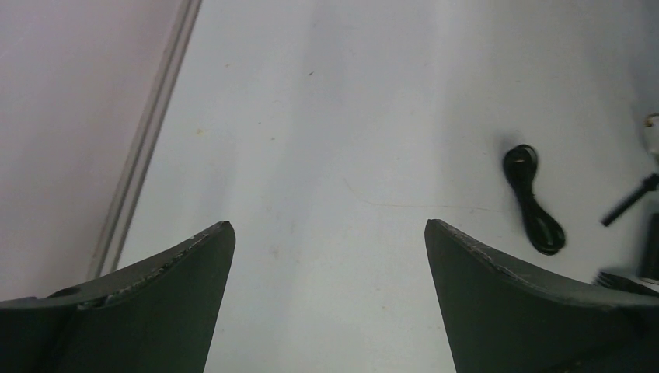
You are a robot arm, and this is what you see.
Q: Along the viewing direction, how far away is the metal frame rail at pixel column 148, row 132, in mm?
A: 446 mm
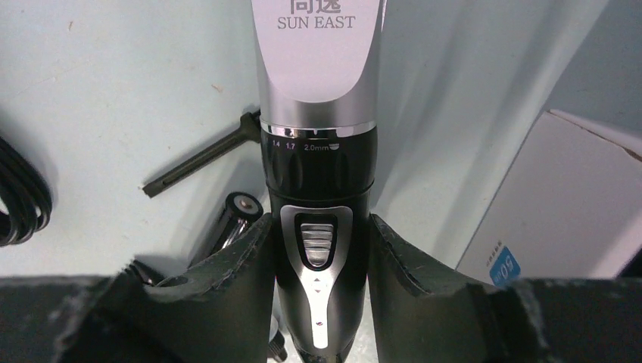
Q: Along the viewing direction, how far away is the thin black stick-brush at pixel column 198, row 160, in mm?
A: 146 mm
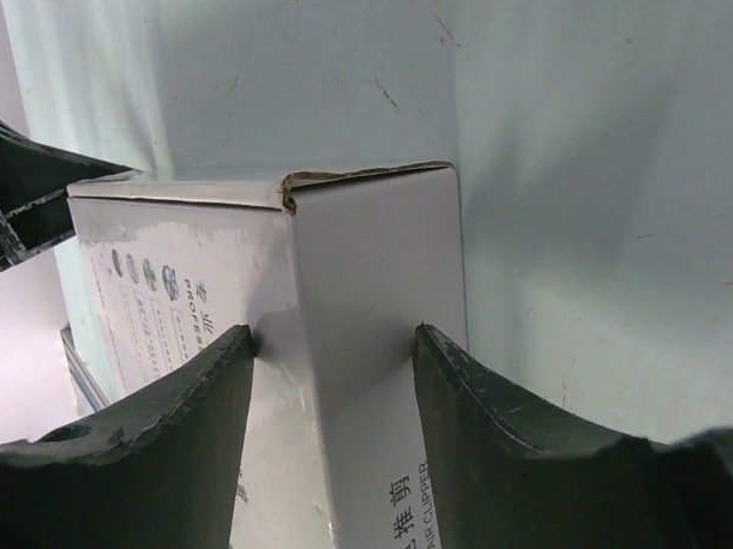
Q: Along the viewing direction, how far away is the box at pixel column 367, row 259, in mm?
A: 131 mm
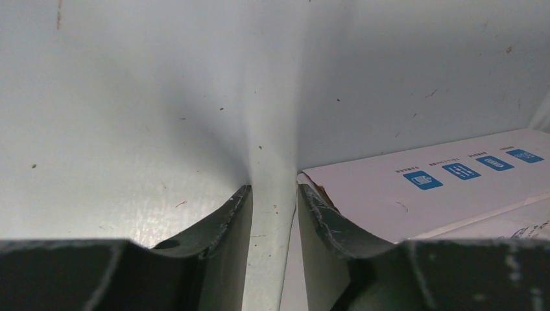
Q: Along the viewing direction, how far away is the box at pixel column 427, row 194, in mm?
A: 146 mm
